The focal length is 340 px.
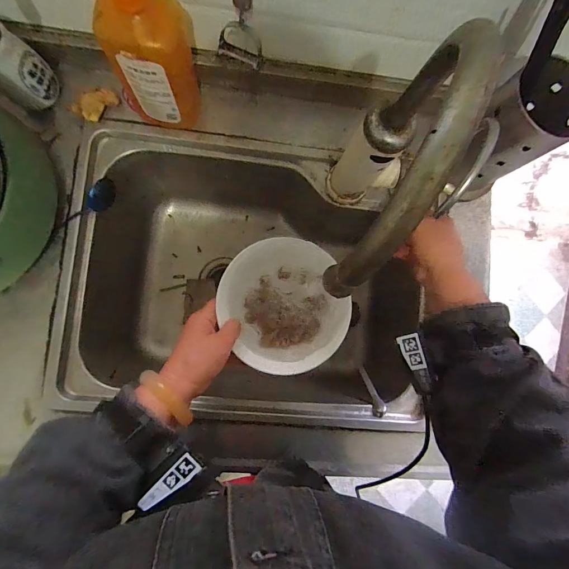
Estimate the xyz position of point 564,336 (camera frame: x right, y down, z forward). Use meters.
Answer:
(1.321, 0.247, 1.582)

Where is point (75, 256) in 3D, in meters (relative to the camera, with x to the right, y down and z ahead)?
(-0.310, -0.042, 0.496)

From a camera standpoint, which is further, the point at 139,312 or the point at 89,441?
the point at 139,312

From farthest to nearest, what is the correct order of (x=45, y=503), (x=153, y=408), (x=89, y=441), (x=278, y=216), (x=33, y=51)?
1. (x=278, y=216)
2. (x=33, y=51)
3. (x=153, y=408)
4. (x=89, y=441)
5. (x=45, y=503)

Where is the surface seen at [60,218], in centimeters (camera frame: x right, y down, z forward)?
(-32.8, -9.7, 49.0)

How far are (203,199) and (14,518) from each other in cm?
59.9

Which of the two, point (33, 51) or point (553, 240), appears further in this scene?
point (553, 240)

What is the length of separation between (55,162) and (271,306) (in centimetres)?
39.1

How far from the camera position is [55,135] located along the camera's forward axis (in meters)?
0.505

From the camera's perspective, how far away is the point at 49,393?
480 millimetres

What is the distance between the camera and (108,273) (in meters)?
0.653

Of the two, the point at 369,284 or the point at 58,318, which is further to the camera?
the point at 369,284

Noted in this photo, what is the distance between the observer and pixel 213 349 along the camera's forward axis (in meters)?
0.369

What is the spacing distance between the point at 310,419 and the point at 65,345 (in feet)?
1.252

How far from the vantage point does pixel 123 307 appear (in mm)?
682

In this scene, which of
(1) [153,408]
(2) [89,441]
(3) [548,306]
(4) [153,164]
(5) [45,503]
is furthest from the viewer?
(3) [548,306]

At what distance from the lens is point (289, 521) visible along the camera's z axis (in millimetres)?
212

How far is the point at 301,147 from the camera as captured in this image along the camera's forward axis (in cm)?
54.9

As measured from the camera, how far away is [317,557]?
0.192 metres

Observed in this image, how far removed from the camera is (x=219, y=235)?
0.747 metres

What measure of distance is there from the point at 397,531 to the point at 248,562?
108 mm

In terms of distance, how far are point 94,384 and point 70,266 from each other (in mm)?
179

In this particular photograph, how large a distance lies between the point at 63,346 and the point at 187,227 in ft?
1.125
